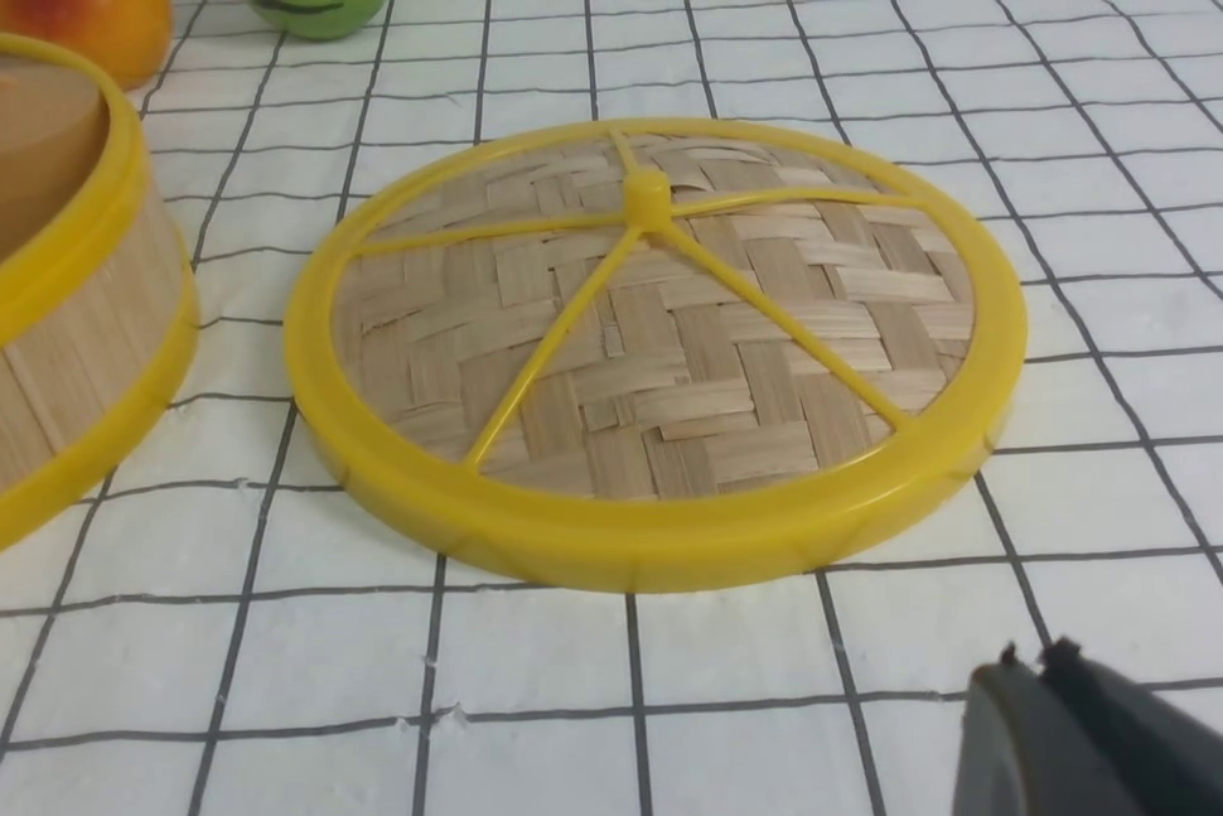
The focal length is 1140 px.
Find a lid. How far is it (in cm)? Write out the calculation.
Location: (770, 332)
Edges: (332, 316), (975, 316)
Size in the image = 975 - 332 = 643 px
Physical size ≈ 18.9 cm
Depth = focal length × physical size / size in the image = 1140 × 18.9 / 643 = 33.5 cm
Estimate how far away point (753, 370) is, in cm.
30.3
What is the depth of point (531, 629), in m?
0.28
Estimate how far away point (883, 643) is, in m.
0.27
